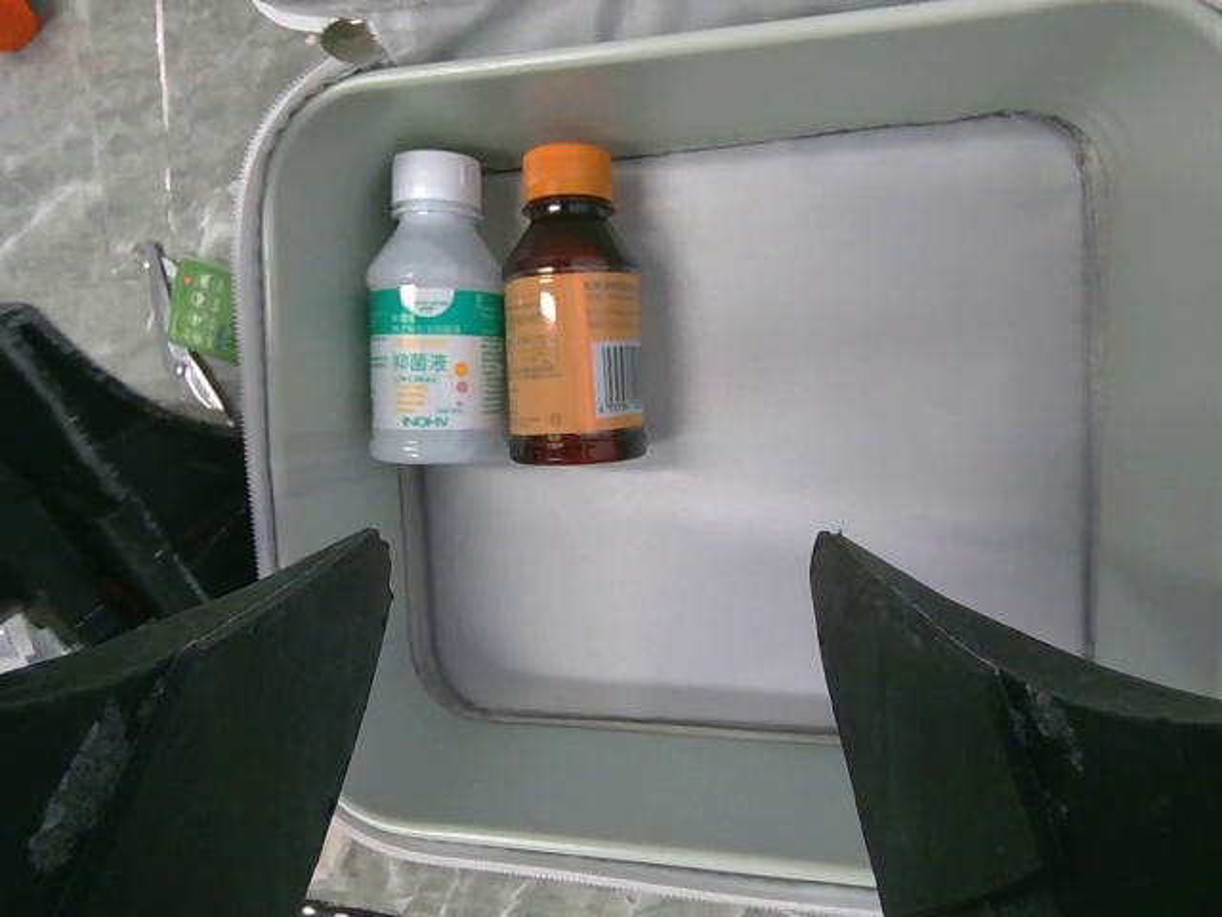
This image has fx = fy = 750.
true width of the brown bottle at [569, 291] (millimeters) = 41
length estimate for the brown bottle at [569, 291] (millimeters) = 98
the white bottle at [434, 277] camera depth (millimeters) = 236
